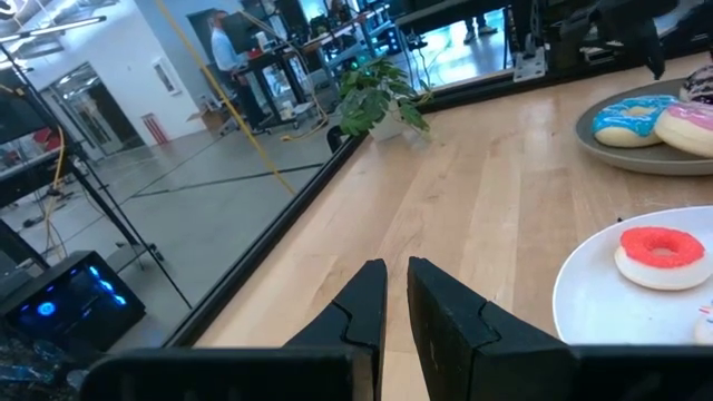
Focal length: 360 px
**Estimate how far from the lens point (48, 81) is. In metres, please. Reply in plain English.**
In this image, the depth of point (48, 81) is roughly 4.601 metres.

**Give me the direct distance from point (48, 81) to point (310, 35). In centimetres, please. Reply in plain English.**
The estimated distance from point (310, 35) to point (48, 81) is 349.8 centimetres.

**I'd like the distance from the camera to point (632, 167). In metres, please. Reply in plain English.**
From where the picture was taken, point (632, 167) is about 0.350 metres away.

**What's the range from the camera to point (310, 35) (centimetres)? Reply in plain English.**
Point (310, 35) is at a depth of 411.4 centimetres.

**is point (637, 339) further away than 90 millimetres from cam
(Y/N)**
Y

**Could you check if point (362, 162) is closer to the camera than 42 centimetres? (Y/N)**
N

